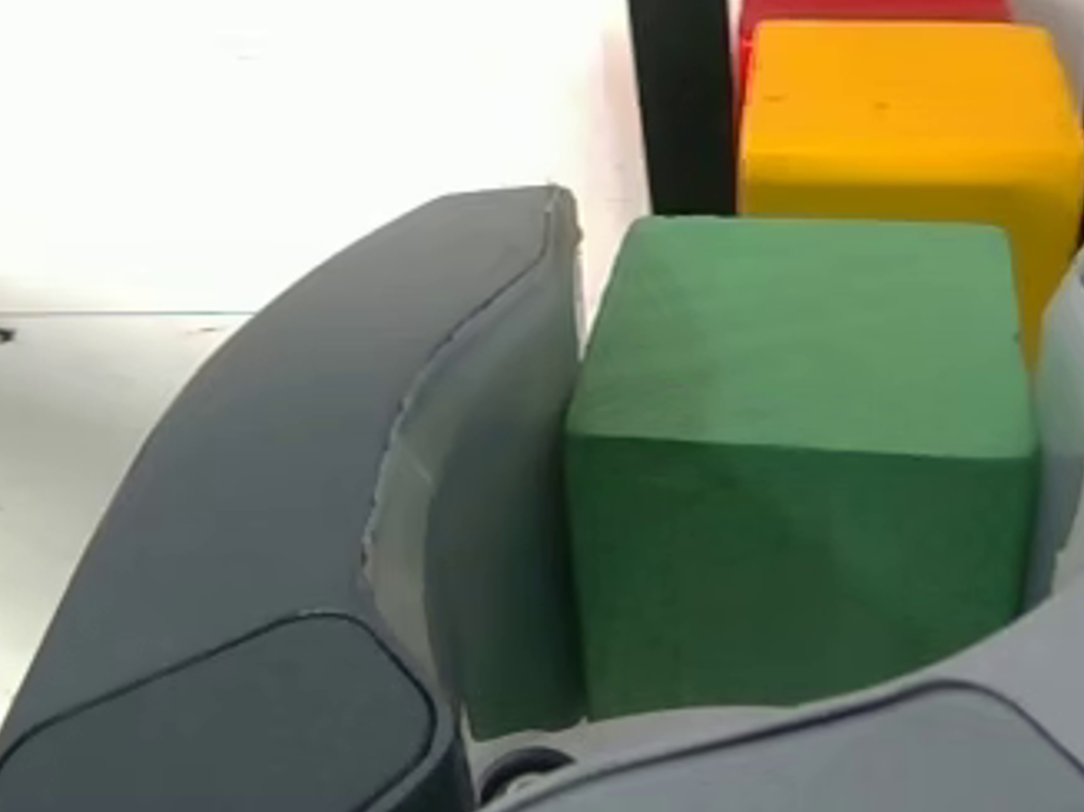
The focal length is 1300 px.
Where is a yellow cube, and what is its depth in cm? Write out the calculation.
Position in the image: (870, 120)
Edges: (742, 139), (1081, 200)
Span in pixels = sqrt((1081 - 742)^2 + (200 - 139)^2) = 344 px
Real span: about 3.8 cm
Depth = focal length * real span / span in pixels = 1300 * 3.8 / 344 = 14.4 cm
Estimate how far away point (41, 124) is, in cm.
26.5
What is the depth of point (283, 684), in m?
0.071
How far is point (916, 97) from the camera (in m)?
0.155
